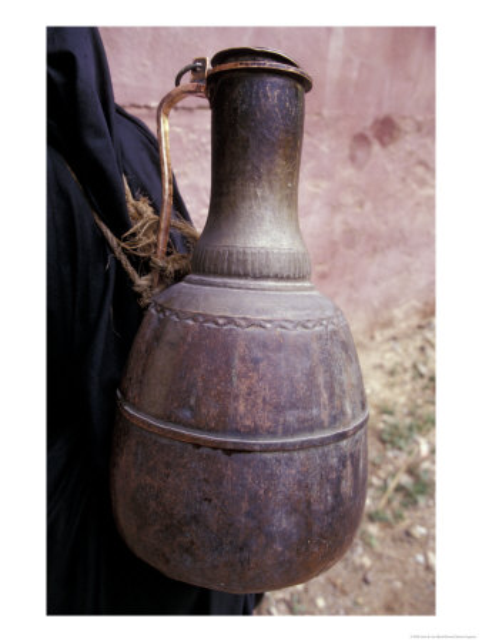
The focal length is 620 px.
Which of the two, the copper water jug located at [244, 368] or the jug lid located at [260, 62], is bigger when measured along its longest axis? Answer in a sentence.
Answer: Size-wise, of the copper water jug located at [244, 368] and the jug lid located at [260, 62], the bigger one is the copper water jug.
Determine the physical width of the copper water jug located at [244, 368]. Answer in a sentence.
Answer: Edge to edge, the copper water jug located at [244, 368] spans 221 mm.
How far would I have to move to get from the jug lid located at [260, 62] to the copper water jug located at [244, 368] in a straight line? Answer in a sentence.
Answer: The 3D distance between the jug lid located at [260, 62] and the copper water jug located at [244, 368] comes to 292 mm.
